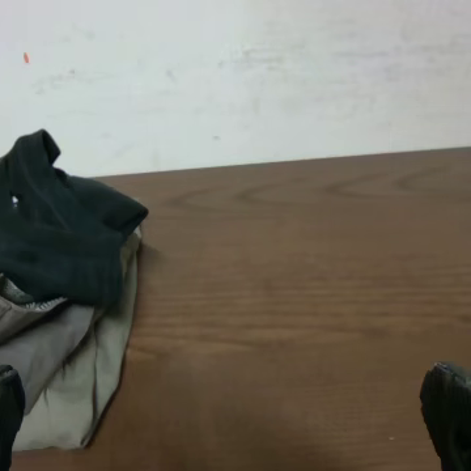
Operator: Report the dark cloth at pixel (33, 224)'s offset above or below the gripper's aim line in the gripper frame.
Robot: Down 2.0 inches.
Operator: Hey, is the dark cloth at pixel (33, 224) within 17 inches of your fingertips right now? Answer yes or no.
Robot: Yes.
